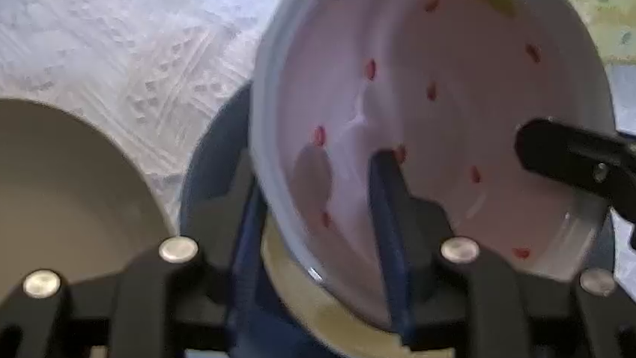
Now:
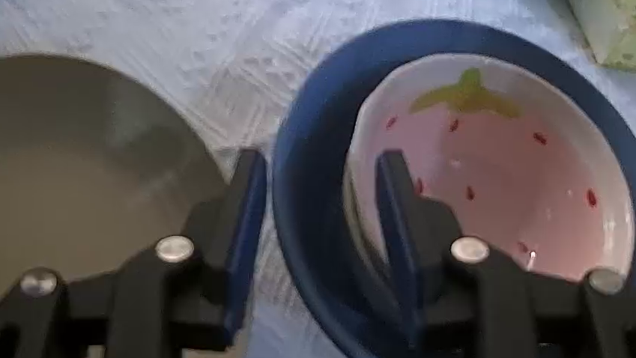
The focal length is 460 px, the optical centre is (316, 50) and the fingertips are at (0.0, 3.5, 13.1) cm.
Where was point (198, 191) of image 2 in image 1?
[143, 221]
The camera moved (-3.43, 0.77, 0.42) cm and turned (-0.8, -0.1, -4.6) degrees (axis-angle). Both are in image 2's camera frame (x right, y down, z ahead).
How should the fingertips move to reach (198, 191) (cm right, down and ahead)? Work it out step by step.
Match in image 1: (143, 221)
Lens distortion: too large to triangulate
Depth ≈ 18.3 cm
Right of the camera ≈ -4.9 cm
Down from the camera ≈ 5.9 cm
Offset = (right, down, depth) - fingertips = (-4.9, 5.9, 18.3) - (0.0, 3.5, 13.1) = (-4.9, 2.4, 5.2) cm
Is that point where the fingertips would close? no
